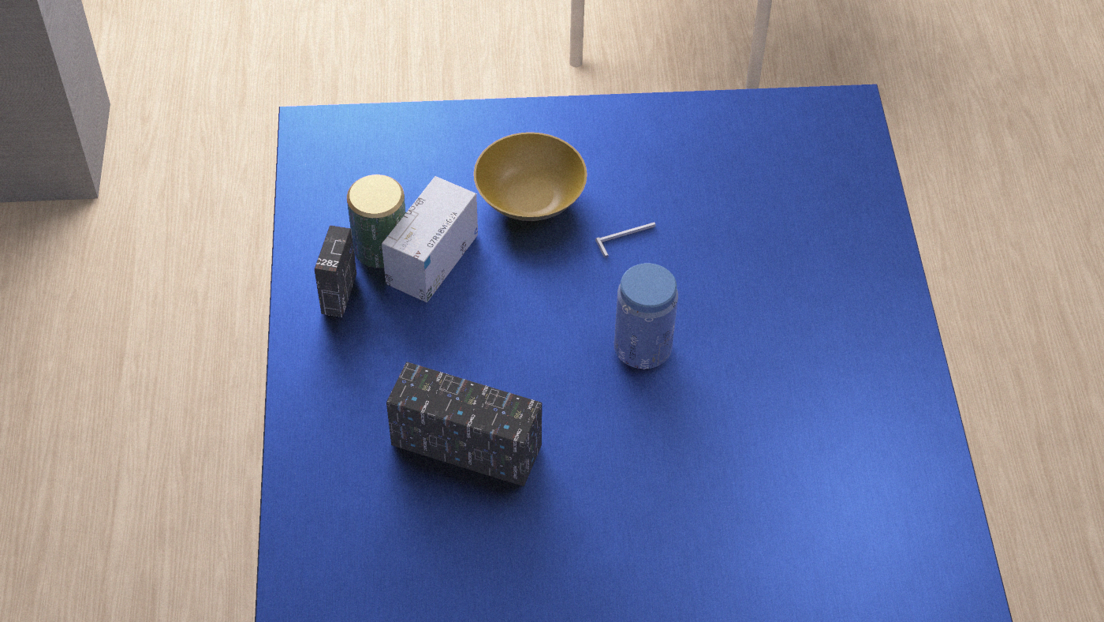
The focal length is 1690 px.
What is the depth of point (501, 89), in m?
3.56
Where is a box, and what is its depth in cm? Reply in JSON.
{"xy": [464, 423], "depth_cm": 197.3}
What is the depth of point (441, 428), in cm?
199.3
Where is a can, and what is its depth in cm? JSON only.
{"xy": [374, 215], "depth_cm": 214.7}
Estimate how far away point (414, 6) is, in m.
3.71
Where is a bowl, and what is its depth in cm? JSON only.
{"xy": [530, 175], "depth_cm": 233.0}
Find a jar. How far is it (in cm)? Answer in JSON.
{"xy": [646, 316], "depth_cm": 204.8}
